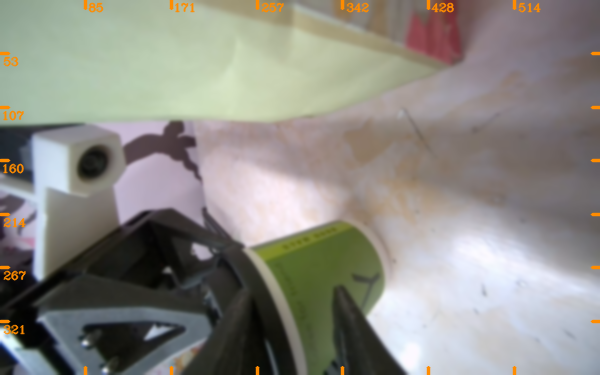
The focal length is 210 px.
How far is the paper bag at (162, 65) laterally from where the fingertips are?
0.030 meters to the left.
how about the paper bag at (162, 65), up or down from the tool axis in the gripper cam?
Up.
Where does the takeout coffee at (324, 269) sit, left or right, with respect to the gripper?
Right.
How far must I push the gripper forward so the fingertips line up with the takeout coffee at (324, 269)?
Approximately 0.025 meters.
